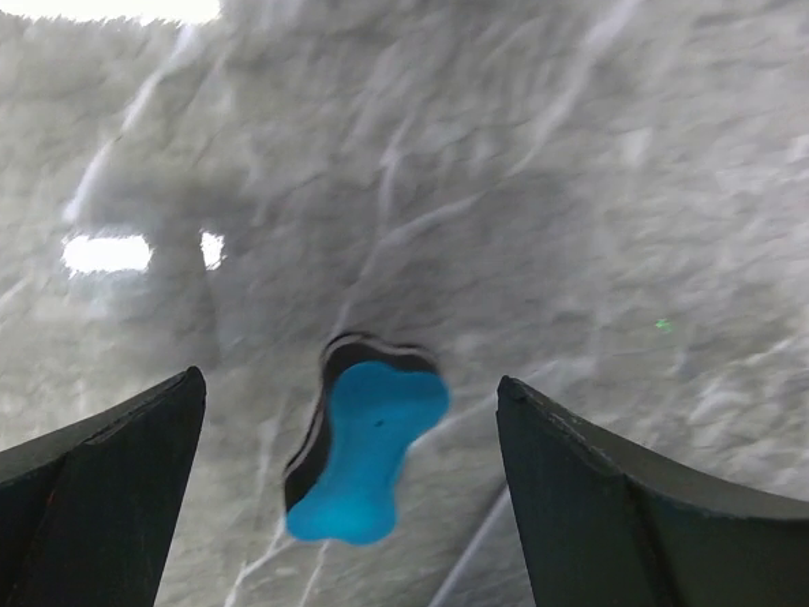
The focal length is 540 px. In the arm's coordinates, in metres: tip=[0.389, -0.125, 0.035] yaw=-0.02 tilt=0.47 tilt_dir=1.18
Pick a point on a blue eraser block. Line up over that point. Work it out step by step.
Blue eraser block: at (382, 408)
Spot straight below the gripper: (348, 383)
Offset right in the picture ≈ 0.010 m
Offset up in the picture ≈ -0.009 m
Picture right, in the arm's axes = (cos(yaw), sin(yaw)) = (cos(-0.02), sin(-0.02)) = (1.000, -0.020)
Picture up, in the arm's axes = (-sin(yaw), cos(yaw)) = (0.020, 1.000)
Move = offset right × picture right + offset up × picture up = 0.010 × (1.000, -0.020) + (-0.009) × (0.020, 1.000) = (0.010, -0.009) m
New position = tip + move = (0.389, -0.125) + (0.010, -0.009) = (0.399, -0.134) m
Length of the move = √(0.010² + (-0.009)²) = 0.013 m
Lined up before the move (within 0.02 m)? 0.013 < 0.02, so yes
